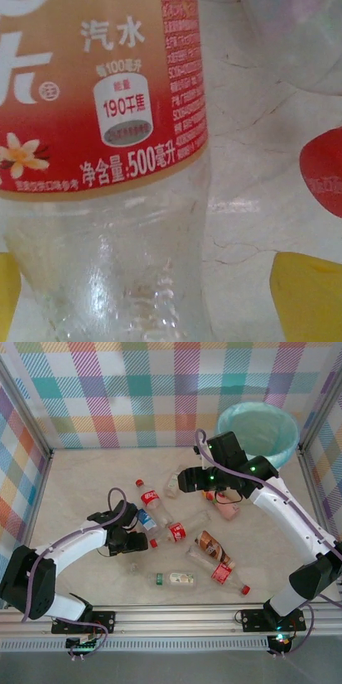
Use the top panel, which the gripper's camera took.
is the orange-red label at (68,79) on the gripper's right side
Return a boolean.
false
